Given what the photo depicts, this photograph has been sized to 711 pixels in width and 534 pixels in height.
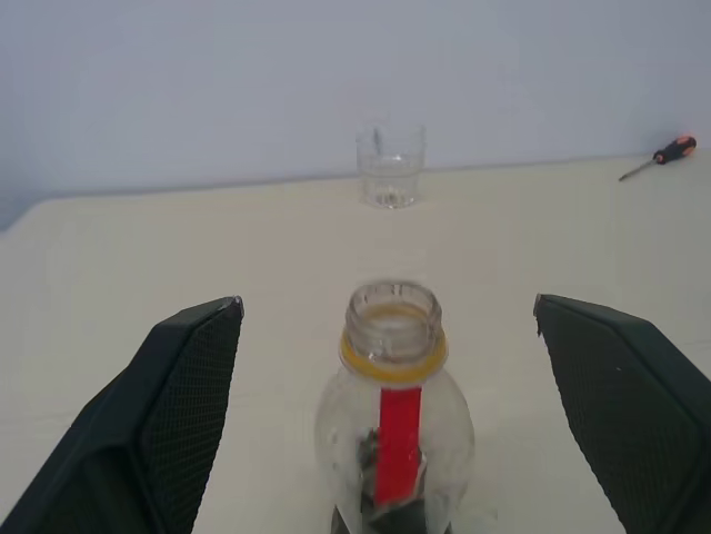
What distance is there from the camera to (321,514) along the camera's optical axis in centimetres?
23.2

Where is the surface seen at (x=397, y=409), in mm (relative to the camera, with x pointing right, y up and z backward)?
(13, -45, -139)

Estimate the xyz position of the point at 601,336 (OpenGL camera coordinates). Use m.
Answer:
(0.044, -0.012, -0.077)

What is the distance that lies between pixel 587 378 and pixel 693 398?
0.02 m

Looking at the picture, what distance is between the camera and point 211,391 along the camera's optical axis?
8.1 cm

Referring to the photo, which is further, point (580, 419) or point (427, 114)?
point (427, 114)

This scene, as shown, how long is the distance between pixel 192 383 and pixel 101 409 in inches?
0.59

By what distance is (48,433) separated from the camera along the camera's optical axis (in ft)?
0.96

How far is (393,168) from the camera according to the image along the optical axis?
1.719ft

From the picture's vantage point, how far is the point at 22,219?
22.81 inches

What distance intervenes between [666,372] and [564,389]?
2.9 cm

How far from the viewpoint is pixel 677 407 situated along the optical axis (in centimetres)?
6.1

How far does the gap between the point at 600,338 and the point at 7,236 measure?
67.6 cm

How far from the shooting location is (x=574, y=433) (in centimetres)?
8.7

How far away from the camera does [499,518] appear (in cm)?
22.9

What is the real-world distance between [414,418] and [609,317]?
8.1cm

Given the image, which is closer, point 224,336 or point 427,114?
point 224,336

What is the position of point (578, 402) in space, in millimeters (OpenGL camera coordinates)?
(44, -27, -86)

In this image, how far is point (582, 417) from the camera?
8.4 centimetres
